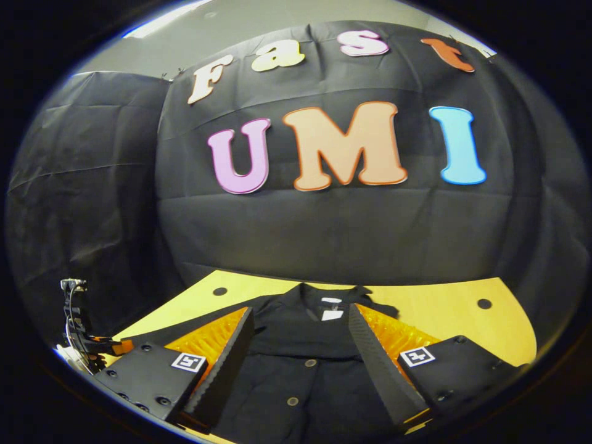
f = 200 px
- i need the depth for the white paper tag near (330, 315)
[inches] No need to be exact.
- Roughly 17 inches.
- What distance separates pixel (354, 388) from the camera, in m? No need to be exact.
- Roughly 0.21 meters.
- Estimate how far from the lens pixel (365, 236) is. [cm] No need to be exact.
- Roughly 59 centimeters.
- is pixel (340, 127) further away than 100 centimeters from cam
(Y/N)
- N.
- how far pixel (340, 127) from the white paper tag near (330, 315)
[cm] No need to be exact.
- Roughly 59 centimeters.
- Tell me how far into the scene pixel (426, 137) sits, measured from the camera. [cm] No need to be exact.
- Roughly 45 centimeters.
